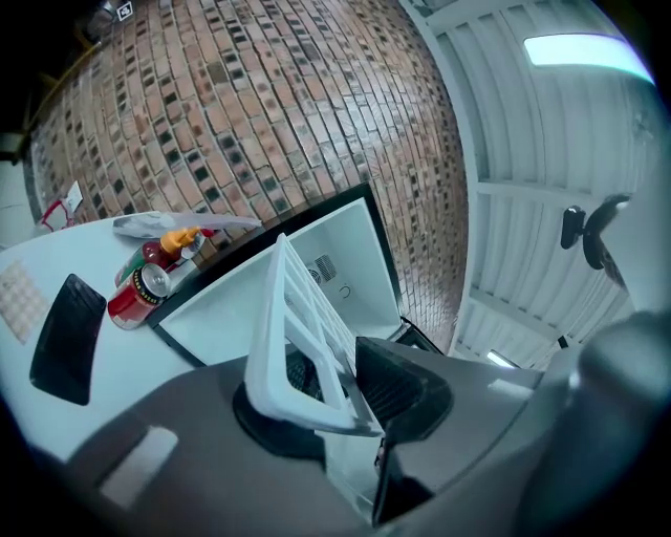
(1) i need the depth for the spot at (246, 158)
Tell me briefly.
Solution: From where the picture was taken, the spot at (246, 158) is about 41.3 centimeters away.
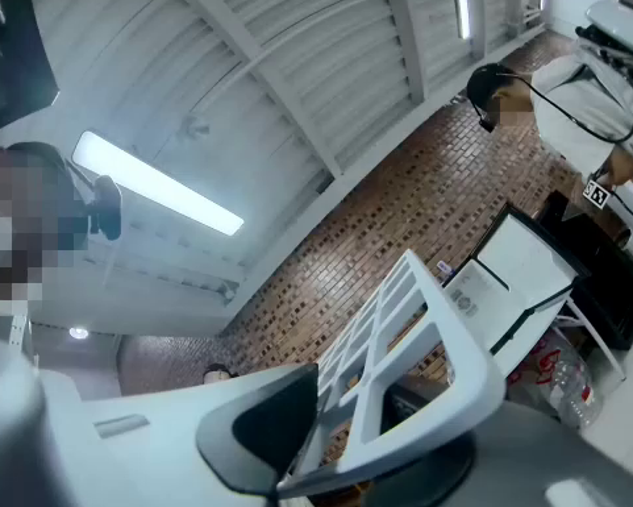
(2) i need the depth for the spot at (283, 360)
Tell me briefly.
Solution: From where the picture was taken, the spot at (283, 360) is about 166.7 centimeters away.
